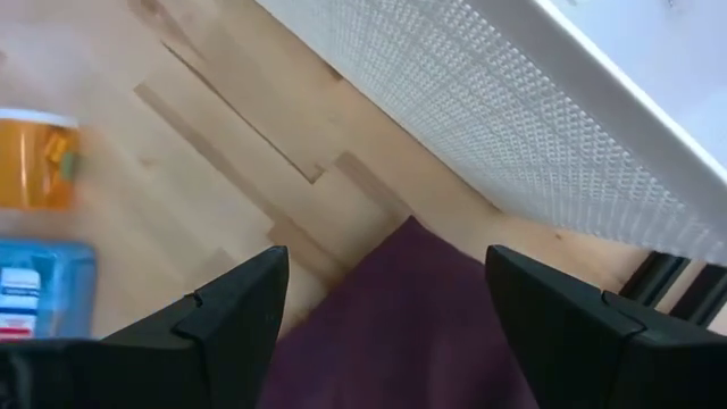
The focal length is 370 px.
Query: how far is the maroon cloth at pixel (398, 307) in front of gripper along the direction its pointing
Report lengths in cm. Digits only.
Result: 11.7
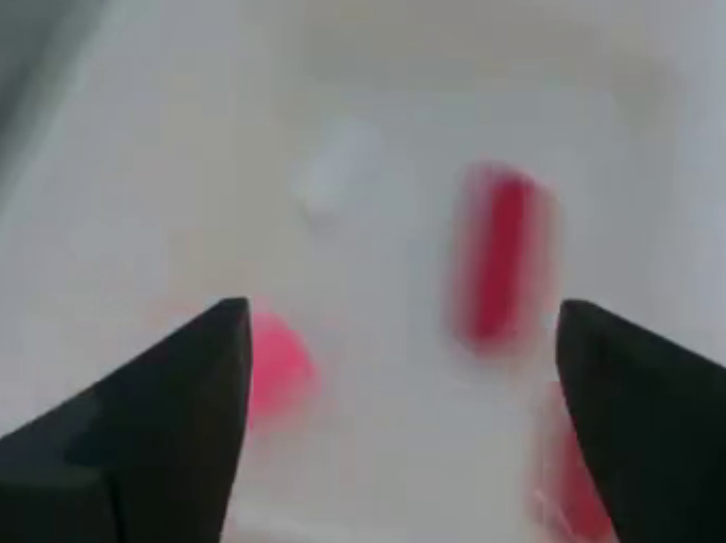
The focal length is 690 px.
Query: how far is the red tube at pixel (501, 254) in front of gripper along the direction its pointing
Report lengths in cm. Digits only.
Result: 33.0
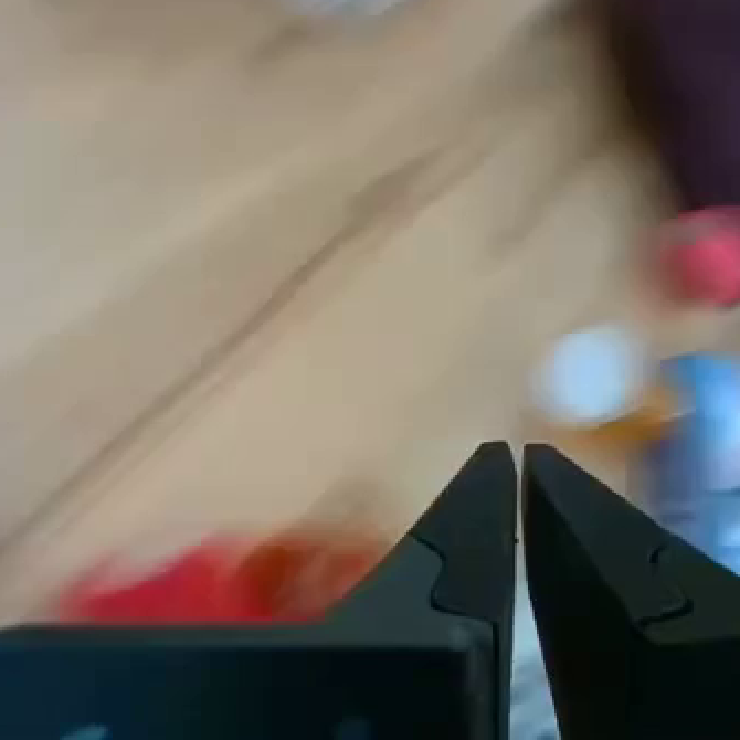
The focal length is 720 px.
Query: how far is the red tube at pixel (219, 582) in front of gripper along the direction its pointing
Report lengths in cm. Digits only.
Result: 5.4
